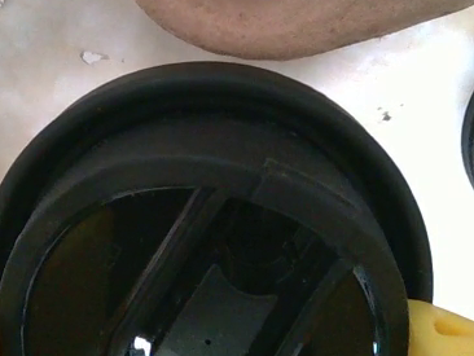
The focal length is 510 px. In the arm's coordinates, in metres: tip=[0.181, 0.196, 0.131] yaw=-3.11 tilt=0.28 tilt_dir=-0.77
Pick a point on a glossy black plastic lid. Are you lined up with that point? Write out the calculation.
Glossy black plastic lid: pixel (200, 304)
Where the gripper would land: (203, 333)
Offset right in the image ≈ 0.001 m
Offset up in the image ≈ 0.010 m
Image right, in the arm's axes = (cos(yaw), sin(yaw)) = (cos(-3.11), sin(-3.11)) = (-1.000, -0.032)
Image up, in the arm's axes = (-sin(yaw), cos(yaw)) = (0.032, -1.000)
Move = offset right × image right + offset up × image up = 0.001 × (-1.000, -0.032) + 0.010 × (0.032, -1.000) = (-0.001, -0.010) m
Target = tip + move = (0.181, 0.196) + (-0.001, -0.010) = (0.180, 0.186) m
Distance to move = √((-0.001)² + (-0.010)²) = 0.010 m
Lined up (within 0.02 m)? 0.010 < 0.02, so yes
